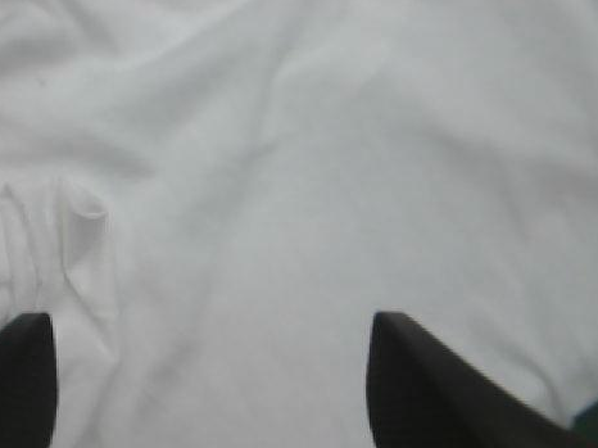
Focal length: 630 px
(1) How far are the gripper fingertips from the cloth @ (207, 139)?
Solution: I estimate 145 mm.
